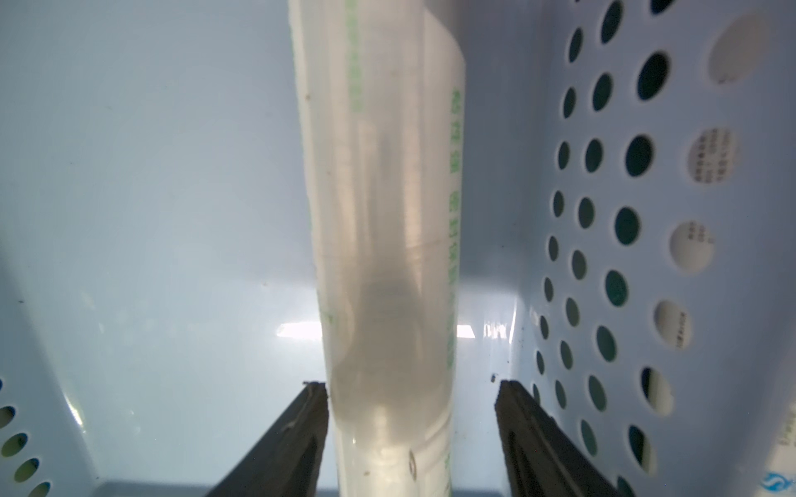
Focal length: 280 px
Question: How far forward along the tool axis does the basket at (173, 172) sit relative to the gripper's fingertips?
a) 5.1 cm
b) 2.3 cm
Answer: a)

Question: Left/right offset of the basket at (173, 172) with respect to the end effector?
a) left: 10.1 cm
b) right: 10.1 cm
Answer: a)

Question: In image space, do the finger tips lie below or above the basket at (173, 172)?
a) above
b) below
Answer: b)

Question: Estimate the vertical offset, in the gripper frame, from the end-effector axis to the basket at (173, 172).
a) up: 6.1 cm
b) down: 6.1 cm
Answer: a)

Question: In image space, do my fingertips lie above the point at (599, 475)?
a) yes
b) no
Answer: a)

